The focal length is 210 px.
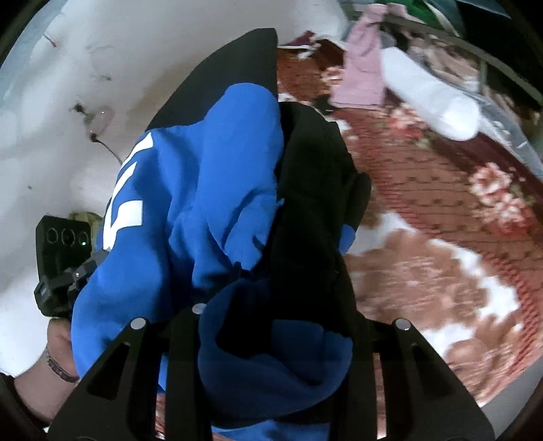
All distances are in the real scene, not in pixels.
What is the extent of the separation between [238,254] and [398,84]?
2.023 ft

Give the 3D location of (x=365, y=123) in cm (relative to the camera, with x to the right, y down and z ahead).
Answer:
(25.6, -26.1, 48.3)

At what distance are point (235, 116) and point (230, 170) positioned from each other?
0.038 metres

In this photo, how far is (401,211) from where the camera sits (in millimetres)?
363

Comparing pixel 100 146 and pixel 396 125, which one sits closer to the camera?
pixel 396 125

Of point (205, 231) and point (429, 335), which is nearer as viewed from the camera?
point (205, 231)

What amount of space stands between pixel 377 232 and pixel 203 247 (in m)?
0.362

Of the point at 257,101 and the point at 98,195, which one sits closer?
the point at 257,101

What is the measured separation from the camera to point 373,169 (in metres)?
0.431

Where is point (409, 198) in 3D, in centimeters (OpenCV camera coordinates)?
(28.5, -4.4, 36.2)

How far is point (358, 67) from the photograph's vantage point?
1.602 ft

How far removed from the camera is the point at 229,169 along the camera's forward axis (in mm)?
120

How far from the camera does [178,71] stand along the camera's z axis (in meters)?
0.631

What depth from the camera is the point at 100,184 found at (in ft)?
3.030

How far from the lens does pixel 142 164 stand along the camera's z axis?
5.53 inches

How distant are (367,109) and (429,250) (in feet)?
1.373

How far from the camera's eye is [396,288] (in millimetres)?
310

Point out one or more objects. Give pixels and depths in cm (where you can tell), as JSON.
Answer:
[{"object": "white wall", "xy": [68, 101]}, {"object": "white roll", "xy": [434, 101]}, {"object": "pink cloth", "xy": [363, 71], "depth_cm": 48.5}]
